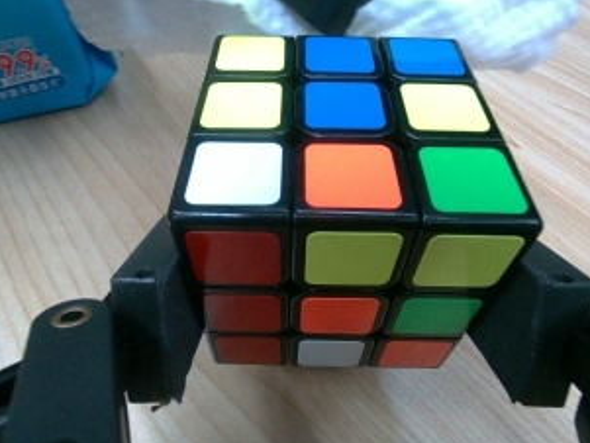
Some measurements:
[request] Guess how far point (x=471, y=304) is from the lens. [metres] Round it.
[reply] ~0.07 metres
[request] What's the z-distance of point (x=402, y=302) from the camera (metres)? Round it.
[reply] ~0.07 metres
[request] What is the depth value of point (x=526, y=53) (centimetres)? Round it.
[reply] ~11 centimetres
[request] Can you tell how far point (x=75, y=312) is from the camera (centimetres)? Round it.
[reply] ~6 centimetres
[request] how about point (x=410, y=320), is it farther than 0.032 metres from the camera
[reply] Yes
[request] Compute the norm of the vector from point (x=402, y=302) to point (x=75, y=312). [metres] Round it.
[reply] ~0.05 metres
